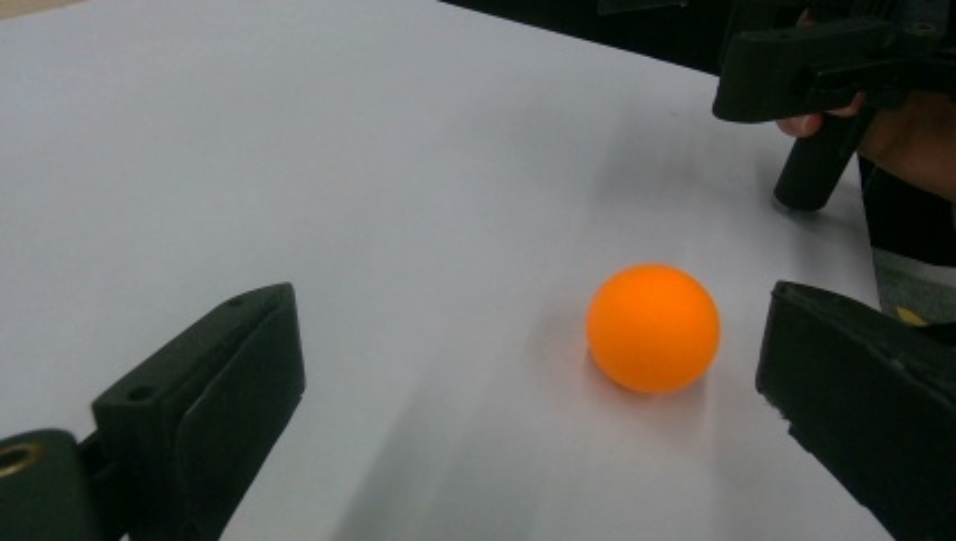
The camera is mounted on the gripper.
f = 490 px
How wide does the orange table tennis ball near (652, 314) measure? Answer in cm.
3.8 centimetres
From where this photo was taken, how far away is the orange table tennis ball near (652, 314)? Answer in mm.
139 millimetres
